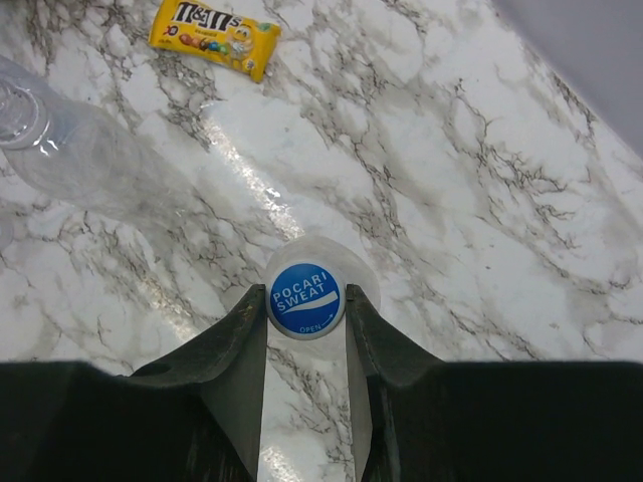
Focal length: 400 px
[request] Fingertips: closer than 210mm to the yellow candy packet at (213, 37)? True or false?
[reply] False.
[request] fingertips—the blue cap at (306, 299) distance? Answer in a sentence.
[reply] Measured from the fingertips, the blue cap at (306, 299) is 1.6cm away.
